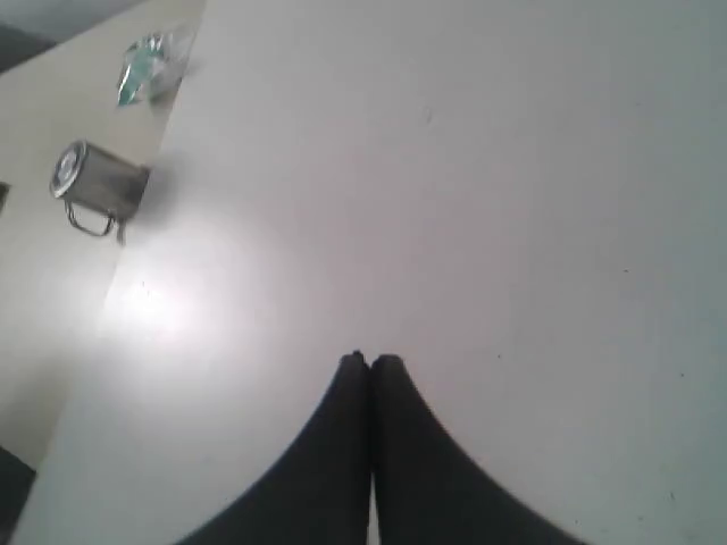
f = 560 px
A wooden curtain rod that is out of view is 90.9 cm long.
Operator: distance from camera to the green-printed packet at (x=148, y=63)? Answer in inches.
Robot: 28 in.
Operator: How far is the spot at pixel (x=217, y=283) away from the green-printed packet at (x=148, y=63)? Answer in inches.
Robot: 14 in.
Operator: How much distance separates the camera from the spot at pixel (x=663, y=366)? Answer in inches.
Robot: 11 in.
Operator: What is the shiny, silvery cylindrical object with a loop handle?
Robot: It is a metal cup.
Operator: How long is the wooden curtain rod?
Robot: The wooden curtain rod is 90.9 cm long.
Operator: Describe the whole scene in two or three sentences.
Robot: A pale, mostly empty surface fills most of the view, with a bright patch of reflected light towards the left. A silvery metal cup lying on its side and a clear, green-printed packet are near the left edge. Two dark gripper fingers reach in from the bottom.
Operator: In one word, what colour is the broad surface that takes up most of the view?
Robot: White
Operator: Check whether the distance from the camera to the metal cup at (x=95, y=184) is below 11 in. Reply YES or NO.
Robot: NO.
